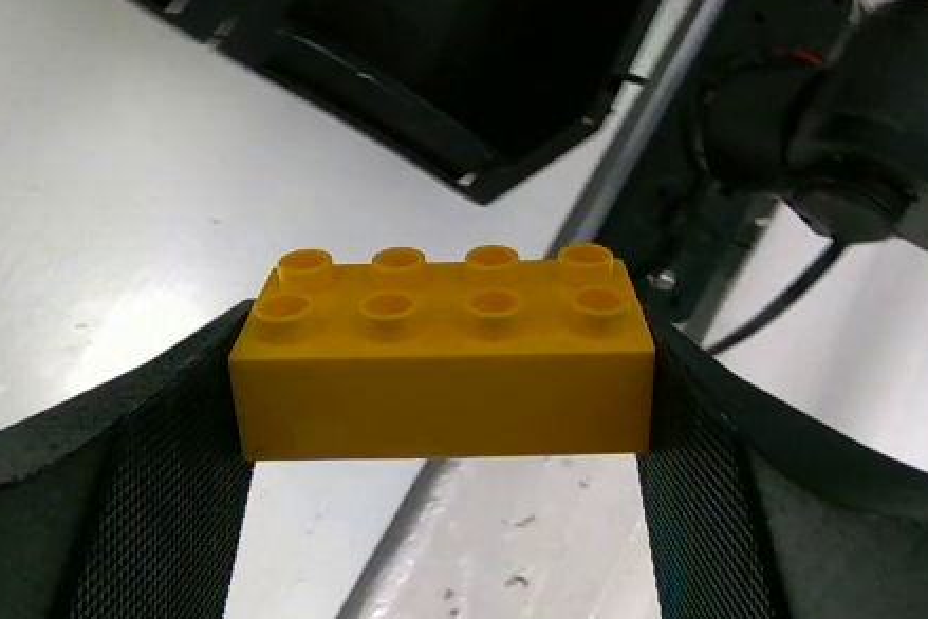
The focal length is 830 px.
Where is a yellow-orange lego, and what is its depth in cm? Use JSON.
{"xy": [402, 355], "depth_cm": 11.7}
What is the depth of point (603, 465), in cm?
41.5
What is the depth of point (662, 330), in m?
0.131
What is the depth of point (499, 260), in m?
0.143
